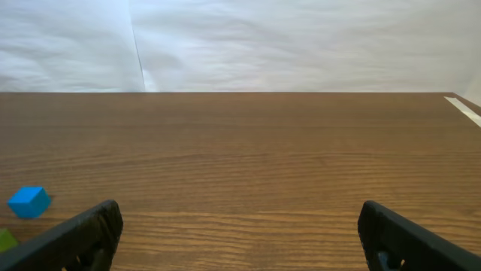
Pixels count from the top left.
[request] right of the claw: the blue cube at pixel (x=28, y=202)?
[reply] No
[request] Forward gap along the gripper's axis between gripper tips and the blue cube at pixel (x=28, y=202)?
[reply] 14.3 centimetres
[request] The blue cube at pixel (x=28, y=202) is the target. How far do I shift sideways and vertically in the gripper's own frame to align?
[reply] Left 25.5 centimetres, then down 13.3 centimetres
